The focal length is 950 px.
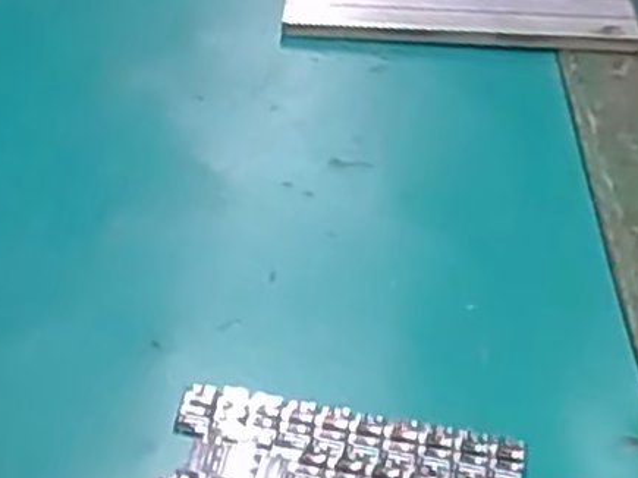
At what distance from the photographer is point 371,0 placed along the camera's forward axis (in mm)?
520

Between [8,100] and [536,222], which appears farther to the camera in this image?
[8,100]

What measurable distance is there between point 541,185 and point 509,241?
4.1 cm

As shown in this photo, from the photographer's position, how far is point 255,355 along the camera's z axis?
331mm

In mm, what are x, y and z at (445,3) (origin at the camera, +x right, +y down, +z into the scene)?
(66, -125, 521)

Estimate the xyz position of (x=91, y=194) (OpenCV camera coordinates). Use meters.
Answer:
(-0.095, -0.019, 0.388)

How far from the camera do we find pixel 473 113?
0.448m

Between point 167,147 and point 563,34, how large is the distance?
218 millimetres

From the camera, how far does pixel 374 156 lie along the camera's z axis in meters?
0.423

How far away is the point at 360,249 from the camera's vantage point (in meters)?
0.377

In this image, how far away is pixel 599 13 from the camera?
0.513 m

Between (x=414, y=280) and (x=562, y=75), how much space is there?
17.2cm

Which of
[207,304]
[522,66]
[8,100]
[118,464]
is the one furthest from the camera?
[522,66]

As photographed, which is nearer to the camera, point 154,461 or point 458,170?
point 154,461

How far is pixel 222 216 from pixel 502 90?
16.3cm

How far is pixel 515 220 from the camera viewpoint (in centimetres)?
38.9

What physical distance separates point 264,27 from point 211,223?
168 millimetres

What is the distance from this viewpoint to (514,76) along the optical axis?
480 mm

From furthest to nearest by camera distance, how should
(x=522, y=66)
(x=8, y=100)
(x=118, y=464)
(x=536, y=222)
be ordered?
(x=522, y=66)
(x=8, y=100)
(x=536, y=222)
(x=118, y=464)

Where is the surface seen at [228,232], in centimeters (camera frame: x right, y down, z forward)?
(-3.7, -0.3, 37.7)

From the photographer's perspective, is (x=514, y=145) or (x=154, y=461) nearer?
(x=154, y=461)

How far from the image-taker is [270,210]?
15.43 inches
